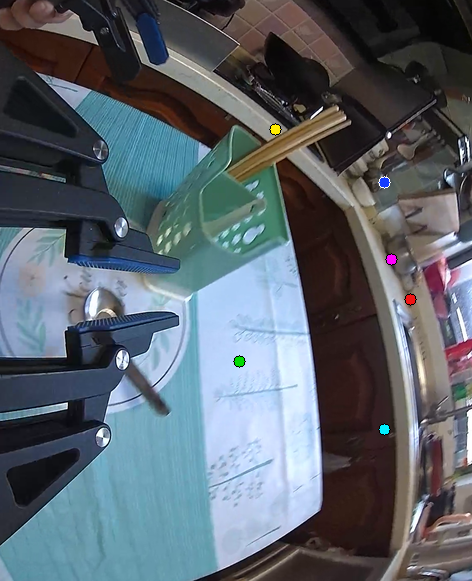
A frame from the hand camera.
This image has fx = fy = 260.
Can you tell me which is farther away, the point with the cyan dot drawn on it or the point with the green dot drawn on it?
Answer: point with the cyan dot drawn on it
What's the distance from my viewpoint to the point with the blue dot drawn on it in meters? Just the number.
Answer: 1.117
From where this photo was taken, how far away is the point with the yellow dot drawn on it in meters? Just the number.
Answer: 0.602
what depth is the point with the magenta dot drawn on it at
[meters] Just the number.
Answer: 1.174
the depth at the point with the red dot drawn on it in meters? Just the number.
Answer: 1.265
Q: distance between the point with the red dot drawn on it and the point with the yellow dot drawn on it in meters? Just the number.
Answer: 1.240
